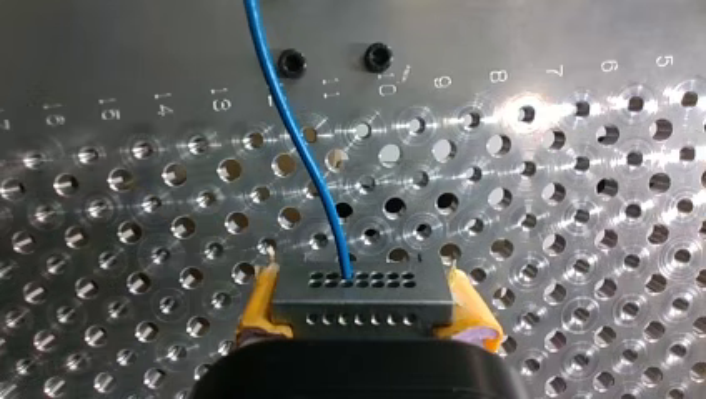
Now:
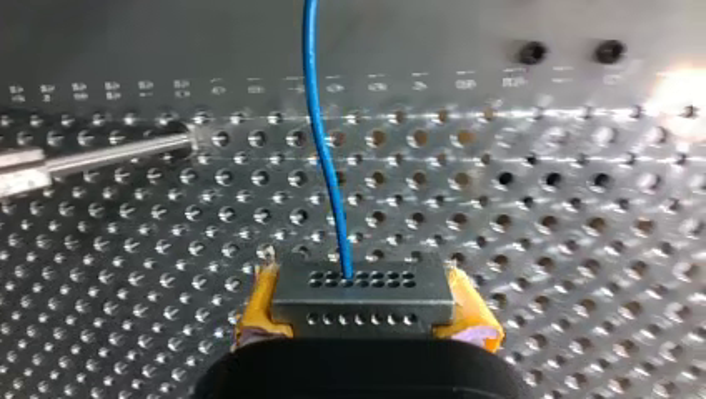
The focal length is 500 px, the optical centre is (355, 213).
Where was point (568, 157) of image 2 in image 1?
[356, 182]
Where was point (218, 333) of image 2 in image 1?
out of view
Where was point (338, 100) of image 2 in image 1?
[64, 135]
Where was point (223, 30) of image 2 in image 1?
out of view
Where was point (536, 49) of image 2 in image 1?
[299, 58]
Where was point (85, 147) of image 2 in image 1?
out of view
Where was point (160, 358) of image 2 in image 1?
out of view
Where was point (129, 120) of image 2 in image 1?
out of view
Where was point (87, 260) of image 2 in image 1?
out of view
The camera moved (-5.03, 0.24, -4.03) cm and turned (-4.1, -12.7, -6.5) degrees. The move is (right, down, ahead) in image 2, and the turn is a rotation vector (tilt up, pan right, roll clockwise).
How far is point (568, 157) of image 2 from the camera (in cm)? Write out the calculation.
Same point in image 1: (356, 182)
Lens distortion: small
With the camera's turn undone = (356, 182) rotated by (4.1, 12.7, 6.5) degrees = (475, 151)
Disparity in x = 475 − 568 = -93 px
Pixels from centre = 475 − 355 = 120 px
Depth = (focal length × move right − pixels from centre × move ahead) / disparity = (500 × (-5.03) − 120 × (-4.03)) / (-93) = (-2515 − (-483.6)) / (-93) = -2031.4 / (-93) = 21.8 cm
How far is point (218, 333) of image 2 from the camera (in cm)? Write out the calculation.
Same point in image 1: out of view, so can't triangulate
Depth ≈ 28.9 cm
